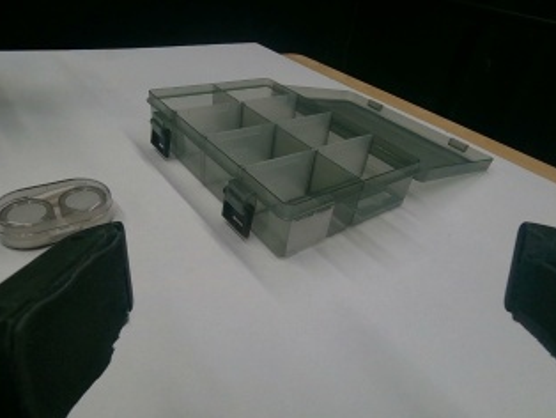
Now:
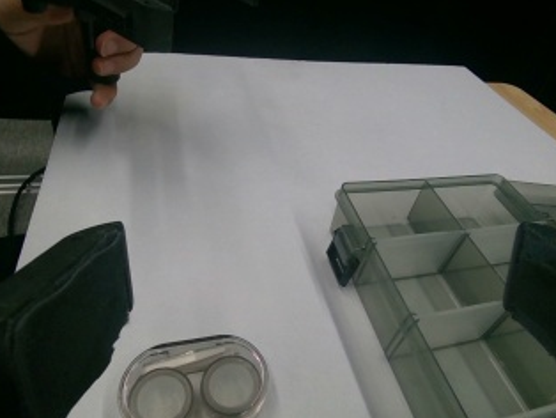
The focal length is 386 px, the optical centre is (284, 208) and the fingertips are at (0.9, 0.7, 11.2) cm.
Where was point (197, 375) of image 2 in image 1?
[54, 199]
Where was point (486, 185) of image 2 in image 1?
[263, 87]
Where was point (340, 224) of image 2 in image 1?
[153, 113]
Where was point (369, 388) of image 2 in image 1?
[193, 200]
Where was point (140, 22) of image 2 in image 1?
out of view
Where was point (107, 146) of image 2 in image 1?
out of view
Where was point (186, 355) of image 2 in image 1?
[43, 191]
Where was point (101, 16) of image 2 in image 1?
out of view
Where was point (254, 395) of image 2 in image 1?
[101, 201]
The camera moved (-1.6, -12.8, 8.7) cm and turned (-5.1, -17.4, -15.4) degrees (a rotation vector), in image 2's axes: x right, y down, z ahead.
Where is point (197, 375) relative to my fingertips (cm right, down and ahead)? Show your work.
In image 1: (54, 199)
Lens distortion: small
With the camera's turn undone = (54, 199) rotated by (5.1, 17.4, 15.4) degrees = (203, 128)
Shift in y = 128 - 375 = -247 px
Pixels from centre = 128 - 208 = -80 px
Depth = (focal length * move down - pixels from centre * move ahead) / shift = (386 * (-12.8) - (-80) * 8.7) / (-247) = (-4940.8 - (-696)) / (-247) = -4244.8 / (-247) = 17.2 cm
Right of the camera = (x - centre x) * depth / focal length = (197 - 284) * 17.2 / 386 = -3.9 cm
Down from the camera = (y - centre y) * depth / focal length = (375 - 208) * 17.2 / 386 = 7.4 cm
From the fingertips = (right, down, depth) - fingertips = (-3.9, 7.4, 17.2) - (0.9, 0.7, 11.2) = (-4.8, 6.7, 6.0) cm
If I closed now, would that point be between the fingertips? no
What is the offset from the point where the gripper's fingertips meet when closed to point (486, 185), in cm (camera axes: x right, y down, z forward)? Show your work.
In image 1: (263, 87)
Lens distortion: small
With the camera's turn undone = (263, 87) rotated by (5.1, 17.4, 15.4) degrees = (423, 57)
Shift in y = 57 - 185 = -128 px
Pixels from centre = 57 - 208 = -151 px
Depth = (focal length * move down - pixels from centre * move ahead) / shift = (386 * (-12.8) - (-151) * 8.7) / (-128) = (-4940.8 - (-1313.7)) / (-128) = -3627.1 / (-128) = 28.3 cm
Right of the camera = (x - centre x) * depth / focal length = (486 - 284) * 28.3 / 386 = 14.8 cm
Down from the camera = (y - centre y) * depth / focal length = (185 - 208) * 28.3 / 386 = -1.7 cm
From the fingertips = (right, down, depth) - fingertips = (14.8, -1.7, 28.3) - (0.9, 0.7, 11.2) = (13.9, -2.4, 17.1) cm
If I closed now, would that point be between the fingertips? no
